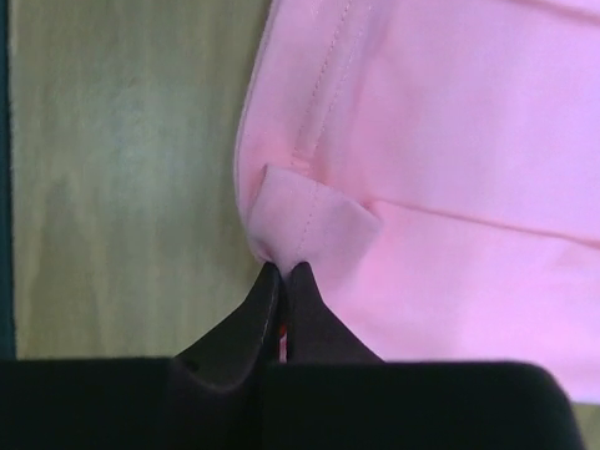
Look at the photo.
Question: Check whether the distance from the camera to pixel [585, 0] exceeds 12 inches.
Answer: no

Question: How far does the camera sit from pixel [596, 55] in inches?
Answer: 6.6

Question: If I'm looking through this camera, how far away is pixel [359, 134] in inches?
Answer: 6.9

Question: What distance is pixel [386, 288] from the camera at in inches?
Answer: 7.7

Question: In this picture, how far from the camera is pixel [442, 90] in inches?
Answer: 6.7

